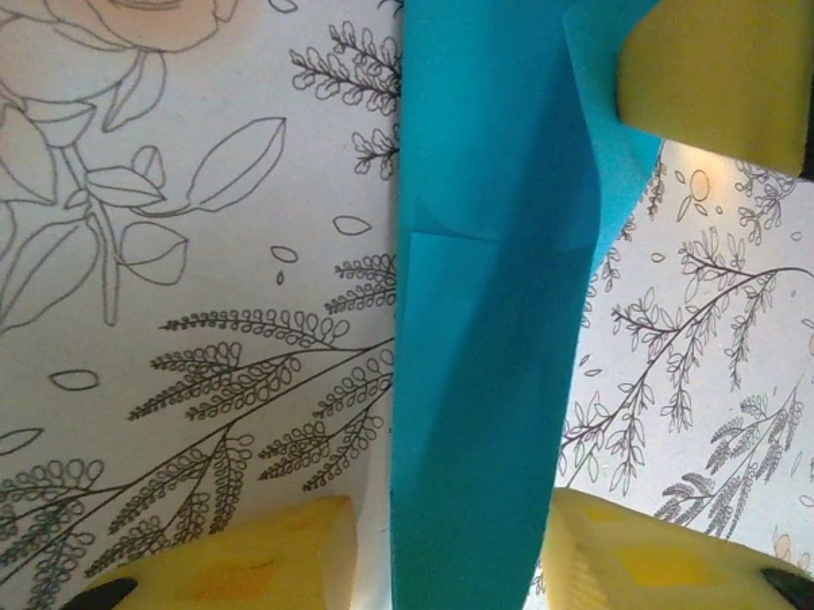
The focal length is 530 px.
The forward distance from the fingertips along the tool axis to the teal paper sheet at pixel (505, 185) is 36 mm.
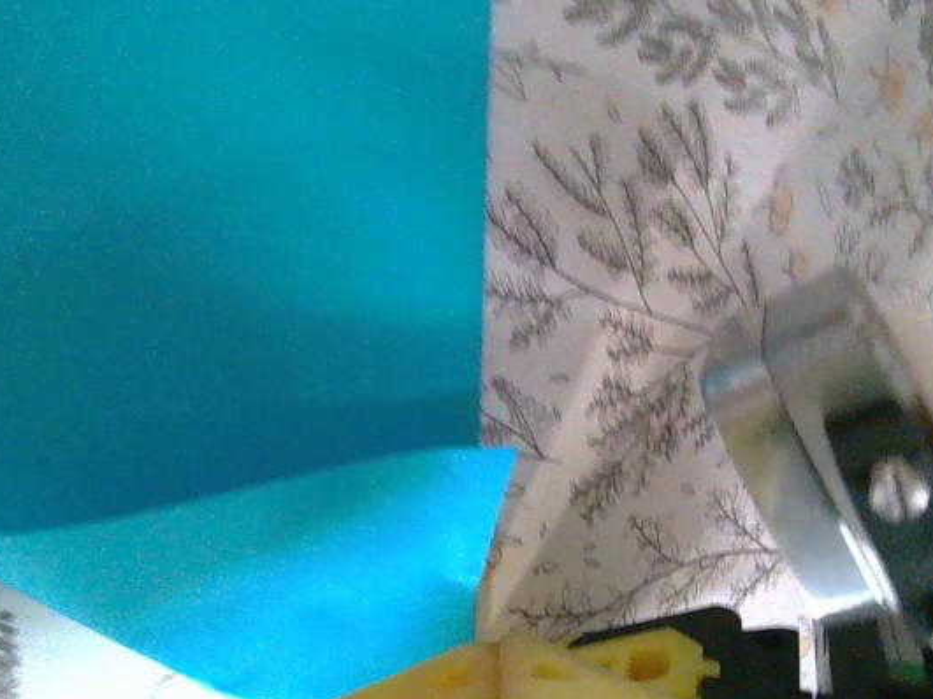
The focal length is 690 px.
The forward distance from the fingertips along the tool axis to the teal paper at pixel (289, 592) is 26 mm.
